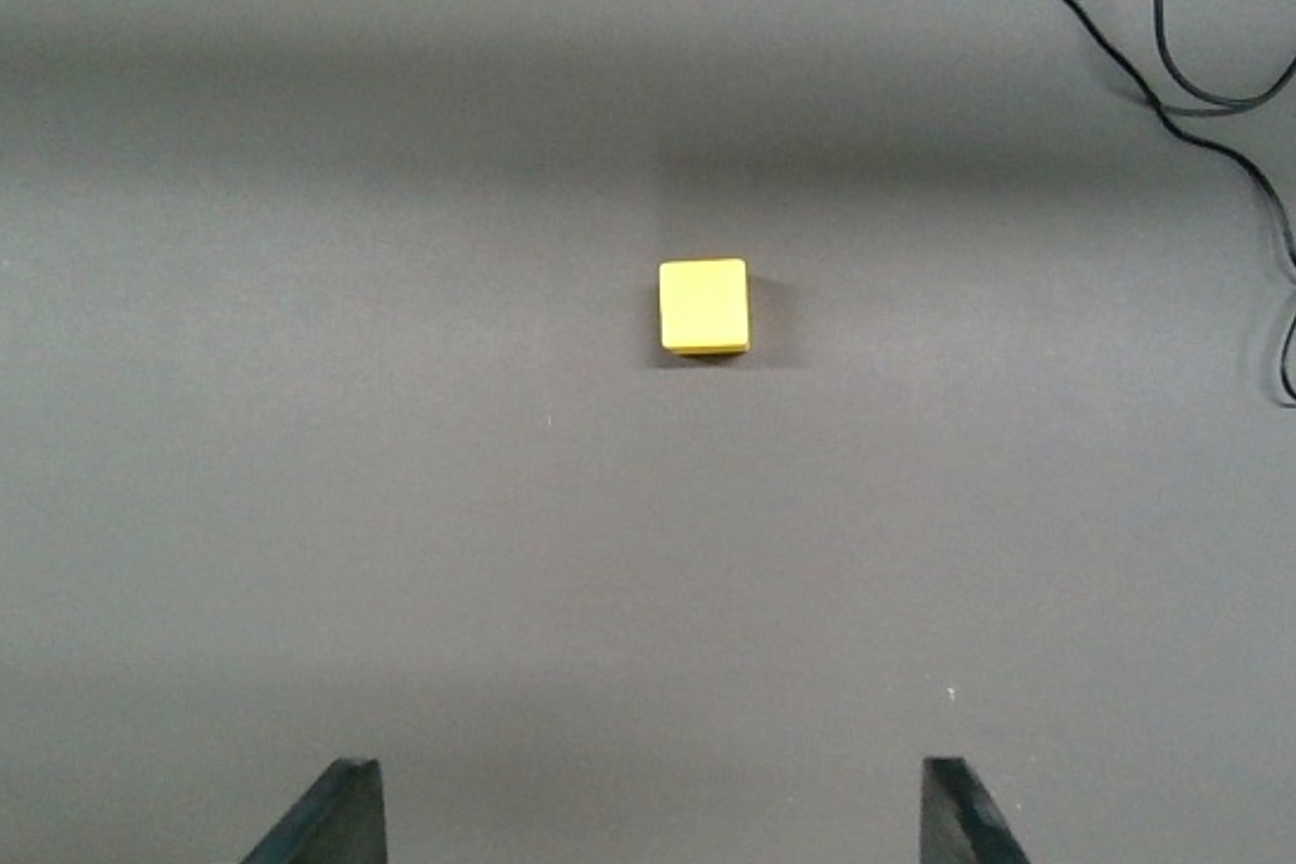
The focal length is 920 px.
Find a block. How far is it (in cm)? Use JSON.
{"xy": [706, 309], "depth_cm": 53.7}
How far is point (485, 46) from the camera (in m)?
0.587
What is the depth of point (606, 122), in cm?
58.2
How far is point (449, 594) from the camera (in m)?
0.596
